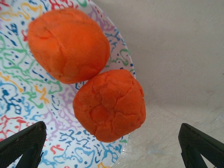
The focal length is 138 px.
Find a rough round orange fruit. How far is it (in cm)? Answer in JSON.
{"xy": [68, 45], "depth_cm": 9.0}
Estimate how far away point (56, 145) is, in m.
0.16
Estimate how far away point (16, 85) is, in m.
0.15
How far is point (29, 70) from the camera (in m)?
0.15
